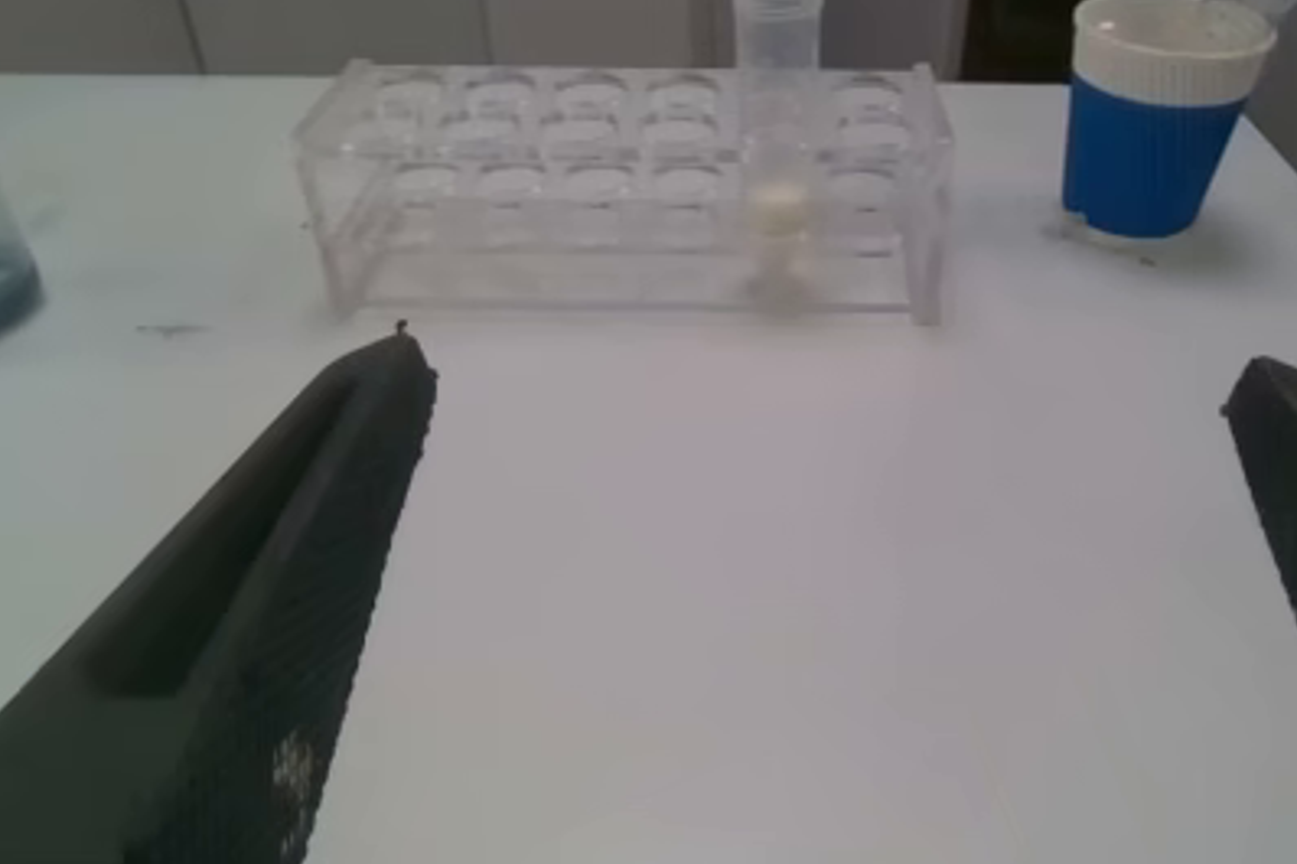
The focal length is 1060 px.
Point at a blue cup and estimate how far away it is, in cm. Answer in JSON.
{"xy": [1174, 122], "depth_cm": 41.6}
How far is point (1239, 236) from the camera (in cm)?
47.0
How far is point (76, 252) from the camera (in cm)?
45.6
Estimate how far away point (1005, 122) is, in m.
0.562
